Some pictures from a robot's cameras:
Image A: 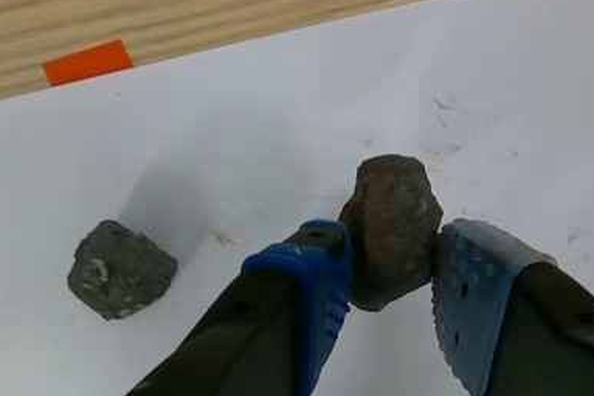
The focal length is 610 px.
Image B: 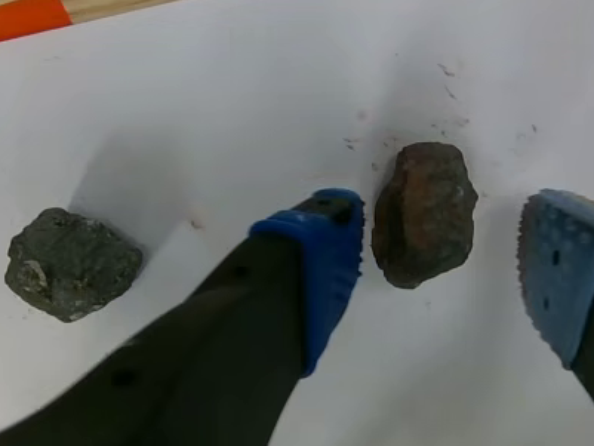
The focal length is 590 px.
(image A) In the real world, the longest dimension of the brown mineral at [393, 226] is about 1.3 inches.
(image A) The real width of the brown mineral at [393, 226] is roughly 0.8 inches.
